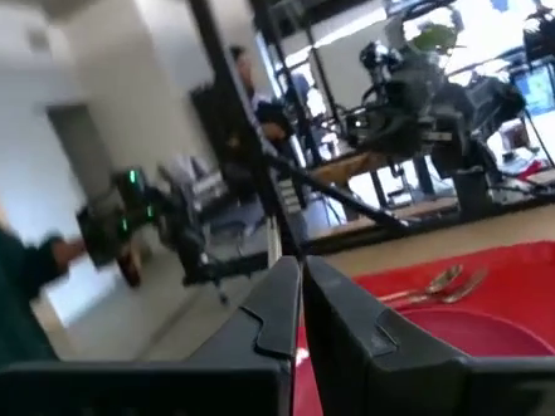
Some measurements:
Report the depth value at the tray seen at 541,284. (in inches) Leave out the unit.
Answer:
19.1
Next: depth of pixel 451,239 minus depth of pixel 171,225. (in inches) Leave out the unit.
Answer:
-8.9
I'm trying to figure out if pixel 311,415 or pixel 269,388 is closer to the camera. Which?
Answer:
pixel 269,388
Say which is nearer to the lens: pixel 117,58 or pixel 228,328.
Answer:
pixel 228,328
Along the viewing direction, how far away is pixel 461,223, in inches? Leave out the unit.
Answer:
29.9
